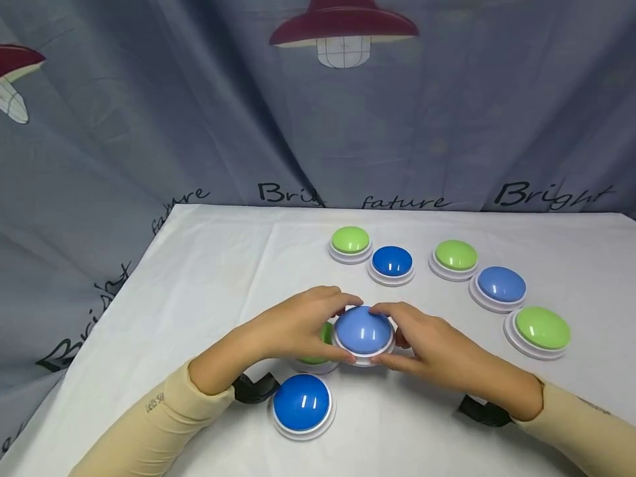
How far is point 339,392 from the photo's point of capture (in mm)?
440

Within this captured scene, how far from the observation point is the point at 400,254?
1.860 ft

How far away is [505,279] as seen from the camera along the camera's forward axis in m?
0.513

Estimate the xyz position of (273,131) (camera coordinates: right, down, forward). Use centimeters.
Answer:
(-7.8, -21.3, 56.5)

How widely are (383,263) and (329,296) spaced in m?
0.220

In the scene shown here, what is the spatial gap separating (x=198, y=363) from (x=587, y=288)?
59.6 centimetres

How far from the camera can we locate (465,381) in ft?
1.029

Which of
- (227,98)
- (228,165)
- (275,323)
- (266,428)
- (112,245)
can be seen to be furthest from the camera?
(228,165)

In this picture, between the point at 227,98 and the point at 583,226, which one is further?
the point at 583,226

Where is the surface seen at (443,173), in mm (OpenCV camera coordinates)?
(249, -144, 613)

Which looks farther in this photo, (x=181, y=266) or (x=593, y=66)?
(x=181, y=266)

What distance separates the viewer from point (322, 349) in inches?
14.92

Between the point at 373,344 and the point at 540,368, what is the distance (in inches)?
10.07

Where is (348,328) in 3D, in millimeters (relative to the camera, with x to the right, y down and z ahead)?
(41, 133, 418)

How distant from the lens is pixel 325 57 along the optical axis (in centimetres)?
45.9

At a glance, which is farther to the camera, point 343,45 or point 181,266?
point 181,266

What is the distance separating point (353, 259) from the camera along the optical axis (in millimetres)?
607

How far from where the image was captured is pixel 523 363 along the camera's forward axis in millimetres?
444

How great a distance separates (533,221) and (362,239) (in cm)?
36.9

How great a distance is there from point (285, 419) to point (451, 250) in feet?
1.330

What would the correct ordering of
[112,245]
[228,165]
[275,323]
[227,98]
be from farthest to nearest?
1. [228,165]
2. [112,245]
3. [227,98]
4. [275,323]

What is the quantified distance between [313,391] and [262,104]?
0.493m

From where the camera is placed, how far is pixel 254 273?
60.7cm
